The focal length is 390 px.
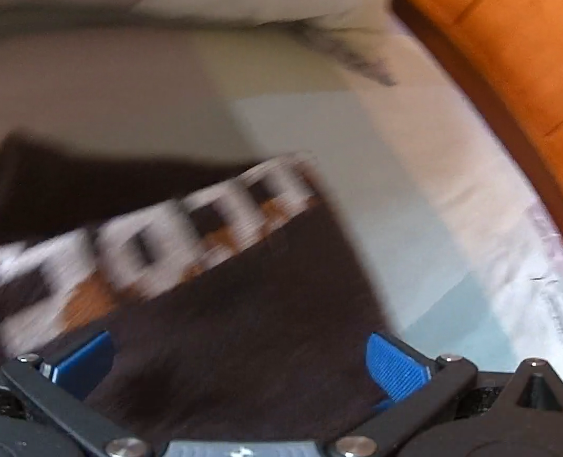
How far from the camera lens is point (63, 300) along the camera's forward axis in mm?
167

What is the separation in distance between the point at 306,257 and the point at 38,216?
16.3 centimetres

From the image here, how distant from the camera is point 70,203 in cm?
19.5

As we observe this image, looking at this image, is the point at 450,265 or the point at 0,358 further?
the point at 450,265

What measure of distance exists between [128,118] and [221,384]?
8.01 inches

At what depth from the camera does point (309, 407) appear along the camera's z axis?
0.658ft

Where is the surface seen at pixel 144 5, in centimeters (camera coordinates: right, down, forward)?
(-11.9, -20.6, 29.9)

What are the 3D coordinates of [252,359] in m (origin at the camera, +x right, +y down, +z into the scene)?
(-0.015, 0.070, 0.202)

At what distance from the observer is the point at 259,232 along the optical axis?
24.3cm

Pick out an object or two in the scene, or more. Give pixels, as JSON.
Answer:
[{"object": "orange wooden headboard", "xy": [561, 71]}]

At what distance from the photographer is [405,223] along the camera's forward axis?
363 millimetres

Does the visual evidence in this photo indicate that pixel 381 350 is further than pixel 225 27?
No

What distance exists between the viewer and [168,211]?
0.716 feet

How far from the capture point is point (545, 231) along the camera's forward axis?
52.4 cm

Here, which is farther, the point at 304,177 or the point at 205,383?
the point at 304,177

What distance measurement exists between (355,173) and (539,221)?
39.0 cm

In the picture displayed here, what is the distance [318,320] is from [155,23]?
1.015 feet

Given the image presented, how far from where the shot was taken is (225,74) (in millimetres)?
349
